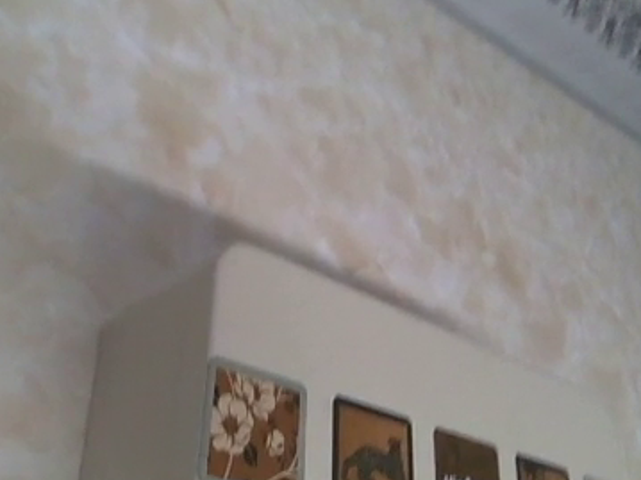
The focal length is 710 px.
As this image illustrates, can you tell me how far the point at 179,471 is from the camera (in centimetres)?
19.7

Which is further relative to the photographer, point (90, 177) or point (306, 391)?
point (90, 177)

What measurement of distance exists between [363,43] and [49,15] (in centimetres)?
23.7

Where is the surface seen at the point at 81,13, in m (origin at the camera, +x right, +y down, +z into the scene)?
(-0.115, -0.110, 0.334)

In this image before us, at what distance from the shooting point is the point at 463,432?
0.28 metres

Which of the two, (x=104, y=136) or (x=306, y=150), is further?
(x=306, y=150)

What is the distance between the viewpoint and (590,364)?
0.56m

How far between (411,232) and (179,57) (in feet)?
0.59

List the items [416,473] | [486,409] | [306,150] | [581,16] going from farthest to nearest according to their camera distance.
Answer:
[581,16] > [306,150] > [486,409] > [416,473]

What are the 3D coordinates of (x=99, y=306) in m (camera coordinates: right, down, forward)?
(-0.092, 0.027, 0.282)

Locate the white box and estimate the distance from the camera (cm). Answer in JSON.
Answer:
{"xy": [338, 309], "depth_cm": 25.5}

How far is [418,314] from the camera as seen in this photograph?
0.43 m

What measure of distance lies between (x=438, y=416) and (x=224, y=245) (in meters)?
0.13

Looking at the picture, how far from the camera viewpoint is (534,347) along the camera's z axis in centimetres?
51.1

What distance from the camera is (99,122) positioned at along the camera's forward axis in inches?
12.49

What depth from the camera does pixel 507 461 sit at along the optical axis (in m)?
0.29

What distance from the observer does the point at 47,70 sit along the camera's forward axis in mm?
307

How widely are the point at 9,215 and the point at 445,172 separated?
0.32 meters
